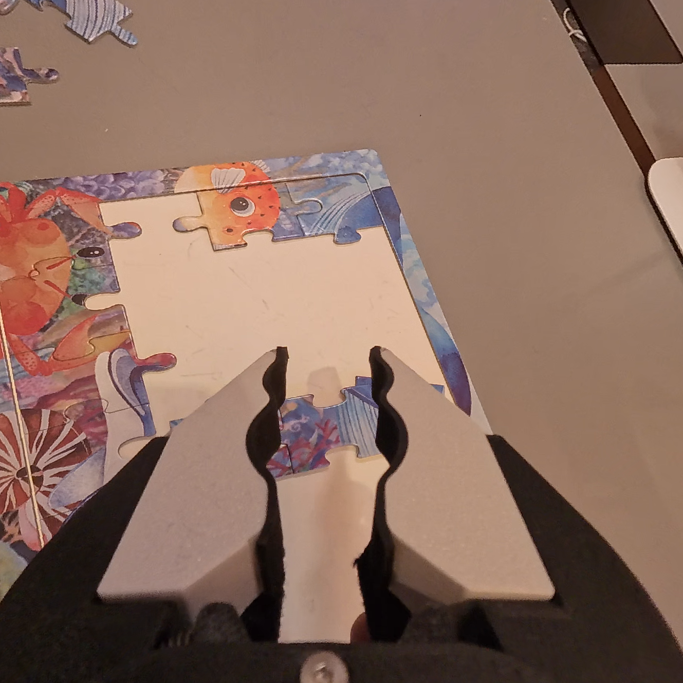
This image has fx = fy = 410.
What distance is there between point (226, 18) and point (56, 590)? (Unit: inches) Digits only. 12.4
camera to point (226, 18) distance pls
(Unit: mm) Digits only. 273
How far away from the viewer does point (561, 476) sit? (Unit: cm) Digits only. 21.0
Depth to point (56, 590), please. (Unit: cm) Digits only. 5.6
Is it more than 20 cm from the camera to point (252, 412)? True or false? false
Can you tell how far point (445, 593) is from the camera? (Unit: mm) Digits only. 61
